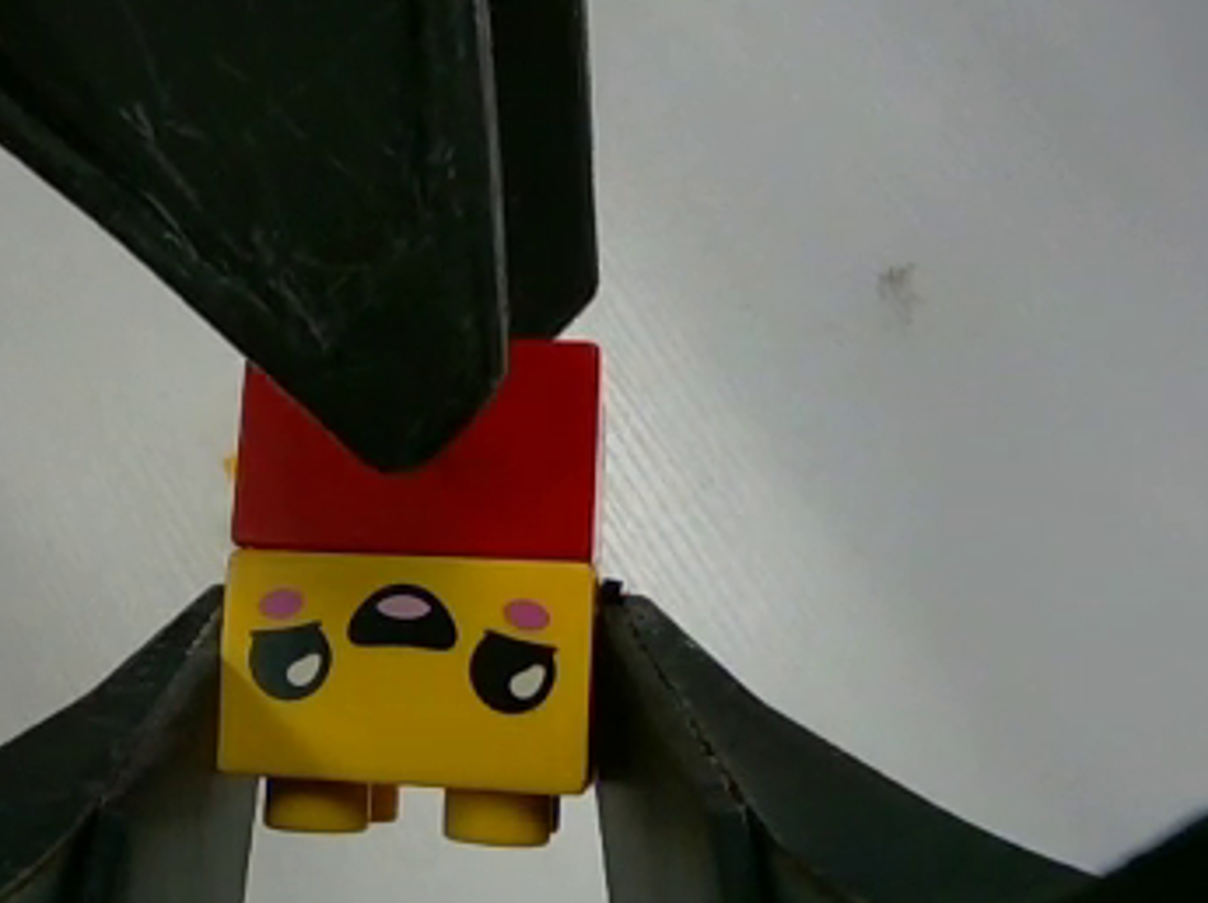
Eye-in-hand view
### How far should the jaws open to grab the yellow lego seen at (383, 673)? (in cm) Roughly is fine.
2 cm

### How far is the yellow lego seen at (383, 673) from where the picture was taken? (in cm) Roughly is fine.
11 cm

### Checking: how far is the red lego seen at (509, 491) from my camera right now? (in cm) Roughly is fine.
12 cm

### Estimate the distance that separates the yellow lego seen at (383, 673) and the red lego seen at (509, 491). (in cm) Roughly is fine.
2 cm

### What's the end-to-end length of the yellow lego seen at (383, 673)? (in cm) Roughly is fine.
3 cm

